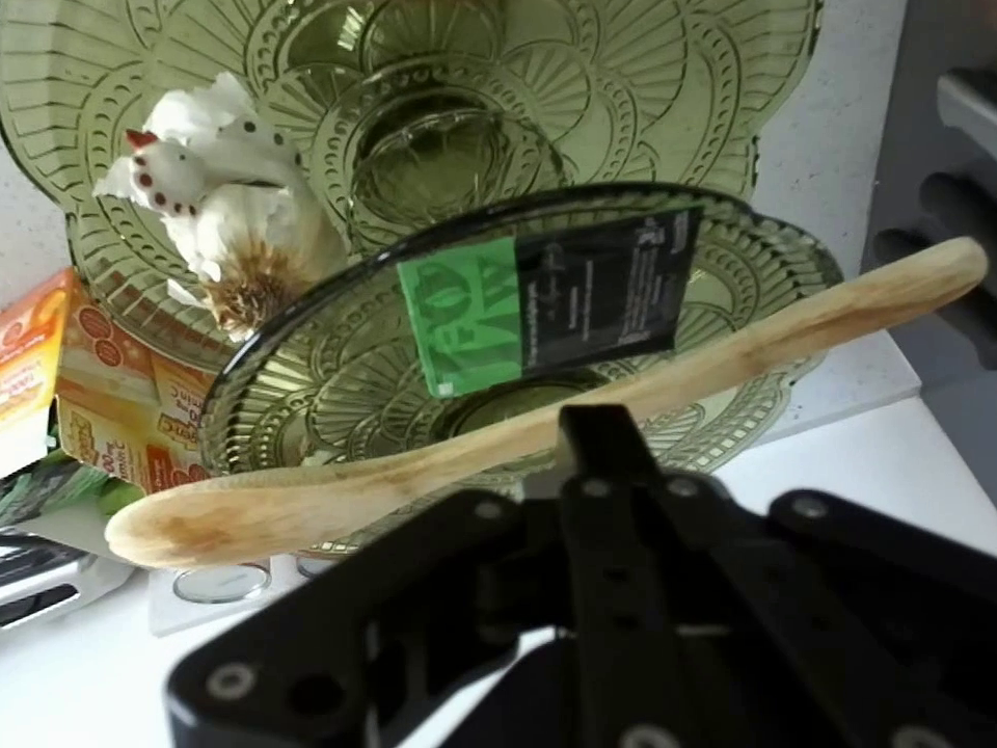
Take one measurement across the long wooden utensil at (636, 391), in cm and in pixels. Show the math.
Real size ~ 29.1 cm
Endpoints: (120, 556), (978, 283)
Size in the image = sqrt((978 - 120)**2 + (556 - 283)**2) = 900 px
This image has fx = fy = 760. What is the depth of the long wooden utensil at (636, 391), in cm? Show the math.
Depth = focal length * real size / size in the image = 760 * 29.1 / 900 = 24.6 cm
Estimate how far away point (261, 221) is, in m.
0.241
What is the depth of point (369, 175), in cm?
30.8
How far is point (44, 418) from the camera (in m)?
0.396
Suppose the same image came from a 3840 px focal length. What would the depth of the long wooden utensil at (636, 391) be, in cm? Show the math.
Depth = focal length * real size / size in the image = 3840 * 29.1 / 900 = 124.2 cm
